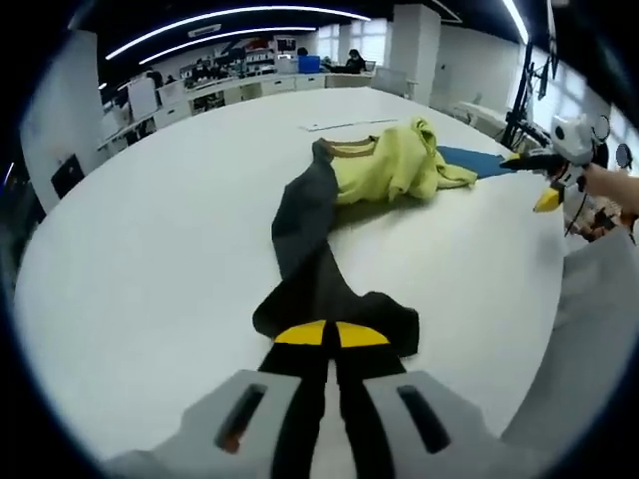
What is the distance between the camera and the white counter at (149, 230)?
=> roughly 9.5 in
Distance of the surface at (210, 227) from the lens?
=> roughly 9.3 in
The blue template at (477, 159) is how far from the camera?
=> roughly 16.0 in
